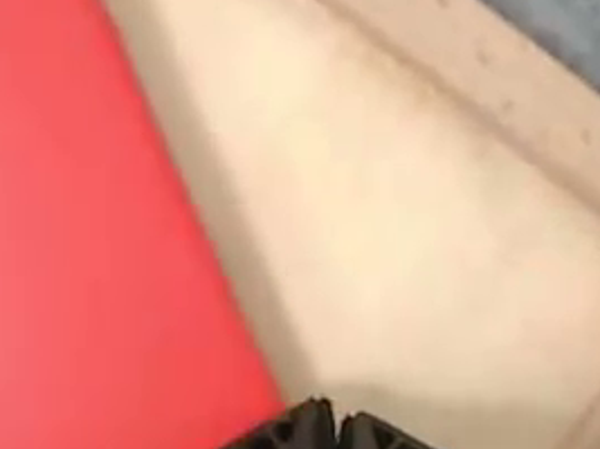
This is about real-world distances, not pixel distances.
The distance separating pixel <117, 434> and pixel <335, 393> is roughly 0.029 m.
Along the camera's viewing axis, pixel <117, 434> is 0.133 m out.
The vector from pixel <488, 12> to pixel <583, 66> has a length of 0.014 m.
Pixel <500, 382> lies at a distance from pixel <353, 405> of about 0.020 m.
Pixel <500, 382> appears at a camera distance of 0.134 m.
